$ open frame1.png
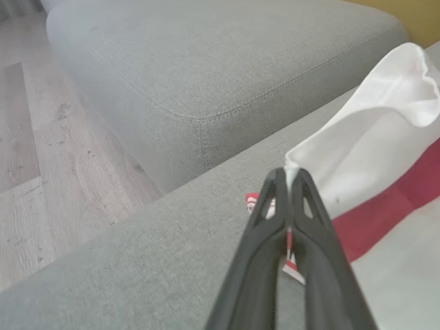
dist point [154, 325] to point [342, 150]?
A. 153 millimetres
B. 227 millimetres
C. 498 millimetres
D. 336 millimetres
A.
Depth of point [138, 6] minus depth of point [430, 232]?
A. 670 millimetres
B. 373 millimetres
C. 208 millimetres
A.
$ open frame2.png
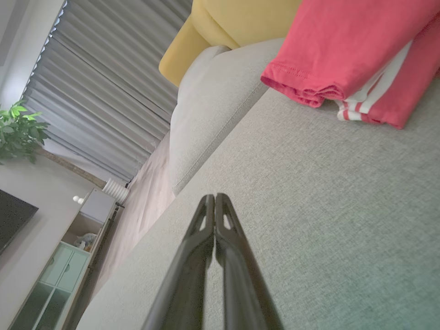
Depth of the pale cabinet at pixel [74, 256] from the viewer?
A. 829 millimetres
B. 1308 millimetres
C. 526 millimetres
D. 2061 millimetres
D.
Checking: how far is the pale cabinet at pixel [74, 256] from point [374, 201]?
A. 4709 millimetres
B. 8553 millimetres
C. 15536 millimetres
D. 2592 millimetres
D.
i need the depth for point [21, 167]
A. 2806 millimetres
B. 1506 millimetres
A.
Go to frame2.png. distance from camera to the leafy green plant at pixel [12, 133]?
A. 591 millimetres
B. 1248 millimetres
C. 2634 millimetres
C.
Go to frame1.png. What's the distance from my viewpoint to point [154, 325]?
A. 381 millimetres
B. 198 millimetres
B.
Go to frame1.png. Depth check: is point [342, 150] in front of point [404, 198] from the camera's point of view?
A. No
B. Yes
B.
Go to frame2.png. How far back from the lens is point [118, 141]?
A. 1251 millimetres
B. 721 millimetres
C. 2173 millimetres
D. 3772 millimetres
D.
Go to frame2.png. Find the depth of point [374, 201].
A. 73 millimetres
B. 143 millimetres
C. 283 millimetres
B.
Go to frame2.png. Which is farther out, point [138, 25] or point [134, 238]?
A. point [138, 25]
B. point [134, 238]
A.
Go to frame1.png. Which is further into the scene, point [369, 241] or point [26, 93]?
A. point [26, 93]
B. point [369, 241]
A.
